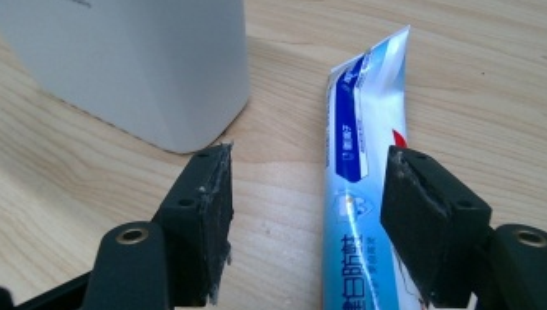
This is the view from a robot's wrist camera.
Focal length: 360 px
(1) Camera-to-container at (121, 46) range? Report lengths in meters.
Solution: 0.147
(2) Tell me the distance from the viewpoint to the tube at (359, 236). Report lengths in meters.
Solution: 0.133
(3) Of the surface at (43, 22) and the surface at (292, 142), which one is farther from the camera?
Solution: surface at (292, 142)
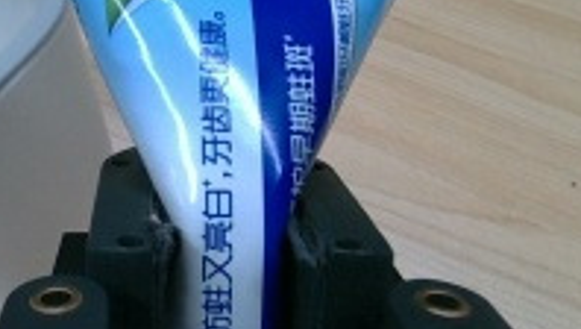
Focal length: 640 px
(4) Camera-to-tube at (230, 107) range? Report lengths in meters.
Solution: 0.078
(5) Tell me the distance from the viewpoint to the surface at (550, 45). Report lengths in meters.
Solution: 0.288
(6) Of the surface at (4, 7) and the surface at (168, 121), which one is farther from the camera?
Solution: surface at (4, 7)
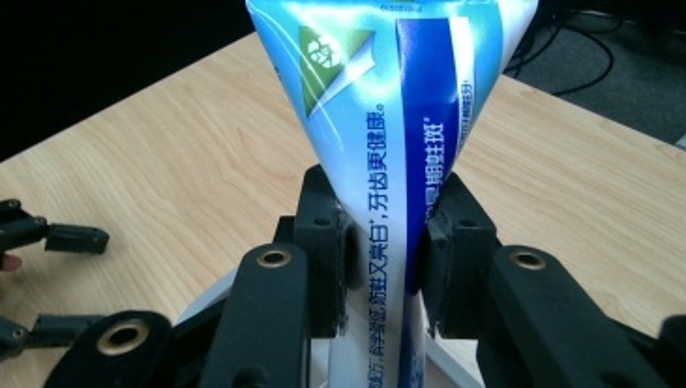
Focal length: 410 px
(7) Camera-to-surface at (119, 70) range? Report lengths in meters.
Solution: 0.675
(8) Tell me the distance from the viewpoint to the surface at (8, 257). Report lengths in meters.
Solution: 0.292
(9) Of the toothpaste tube at (388, 126) and the surface at (177, 29), which one is farther from the camera?
Solution: surface at (177, 29)
